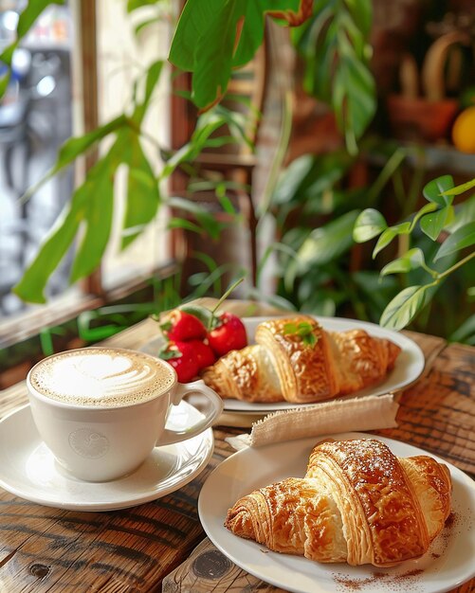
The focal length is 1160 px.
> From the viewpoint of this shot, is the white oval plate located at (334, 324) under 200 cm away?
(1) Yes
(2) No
(1)
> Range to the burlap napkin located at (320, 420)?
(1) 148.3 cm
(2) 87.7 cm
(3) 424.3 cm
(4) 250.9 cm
(2)
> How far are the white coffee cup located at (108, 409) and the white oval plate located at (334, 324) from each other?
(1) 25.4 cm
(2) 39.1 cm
(2)
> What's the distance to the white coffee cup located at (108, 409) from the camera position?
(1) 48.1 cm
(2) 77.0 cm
(2)
